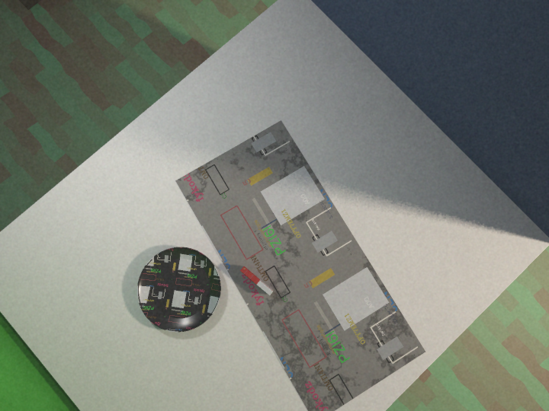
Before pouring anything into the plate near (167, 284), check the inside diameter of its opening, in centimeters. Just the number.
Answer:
18.7
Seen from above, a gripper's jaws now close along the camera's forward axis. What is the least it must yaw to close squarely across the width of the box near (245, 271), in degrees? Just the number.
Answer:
40
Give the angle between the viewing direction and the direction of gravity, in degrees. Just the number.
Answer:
8
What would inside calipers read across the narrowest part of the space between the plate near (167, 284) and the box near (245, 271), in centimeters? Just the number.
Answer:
4.9
